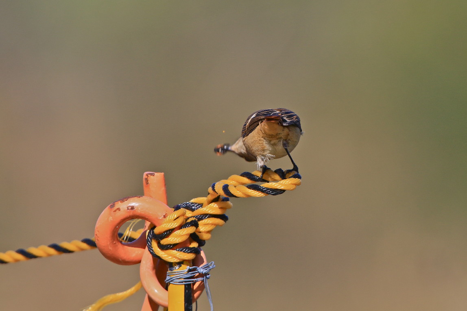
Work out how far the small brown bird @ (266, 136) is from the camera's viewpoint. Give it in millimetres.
about 508 millimetres
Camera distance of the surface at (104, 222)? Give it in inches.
about 17.5 inches
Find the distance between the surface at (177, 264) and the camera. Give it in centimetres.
about 44.5 centimetres
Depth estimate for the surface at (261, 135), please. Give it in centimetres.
about 51.0 centimetres
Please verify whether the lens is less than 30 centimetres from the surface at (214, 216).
no
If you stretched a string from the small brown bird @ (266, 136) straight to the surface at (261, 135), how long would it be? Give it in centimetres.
about 0.5 centimetres
